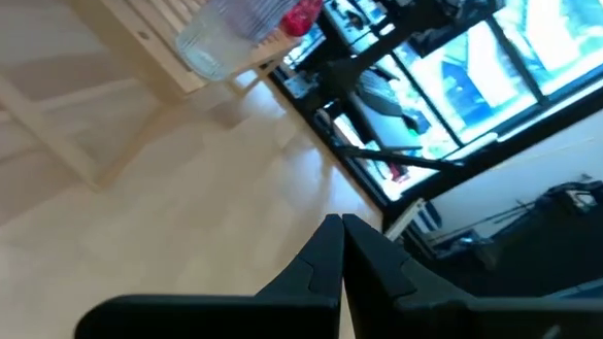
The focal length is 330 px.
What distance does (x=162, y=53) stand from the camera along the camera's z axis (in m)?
0.268

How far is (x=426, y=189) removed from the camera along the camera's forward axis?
0.849m

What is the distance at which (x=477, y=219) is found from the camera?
11.421ft

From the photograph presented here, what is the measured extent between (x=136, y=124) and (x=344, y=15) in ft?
2.998

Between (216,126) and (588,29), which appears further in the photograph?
(588,29)

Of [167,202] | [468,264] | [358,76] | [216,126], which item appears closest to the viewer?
[167,202]

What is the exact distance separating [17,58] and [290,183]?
1.386 ft

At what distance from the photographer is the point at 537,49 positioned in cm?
308.3

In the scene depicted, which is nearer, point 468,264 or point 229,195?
point 229,195

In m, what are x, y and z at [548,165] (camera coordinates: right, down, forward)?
(2.327, -0.039, 3.064)

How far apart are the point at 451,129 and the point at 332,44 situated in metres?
2.937

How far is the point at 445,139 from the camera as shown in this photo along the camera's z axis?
3.653 meters

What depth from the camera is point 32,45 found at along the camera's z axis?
38.0 centimetres

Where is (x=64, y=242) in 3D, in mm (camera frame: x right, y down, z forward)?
(-212, 65, 299)

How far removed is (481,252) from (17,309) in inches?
37.14

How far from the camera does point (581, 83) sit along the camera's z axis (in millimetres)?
3085

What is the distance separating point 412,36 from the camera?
2.500 ft

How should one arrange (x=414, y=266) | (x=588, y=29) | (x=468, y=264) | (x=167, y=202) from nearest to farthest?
(x=414, y=266) → (x=167, y=202) → (x=468, y=264) → (x=588, y=29)

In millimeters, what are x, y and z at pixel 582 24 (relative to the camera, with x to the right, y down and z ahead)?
(2522, -1302, 2911)

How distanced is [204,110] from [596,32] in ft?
12.562

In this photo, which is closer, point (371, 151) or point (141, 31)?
point (141, 31)

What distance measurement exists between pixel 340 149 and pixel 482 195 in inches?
121.20

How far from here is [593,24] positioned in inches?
113.84
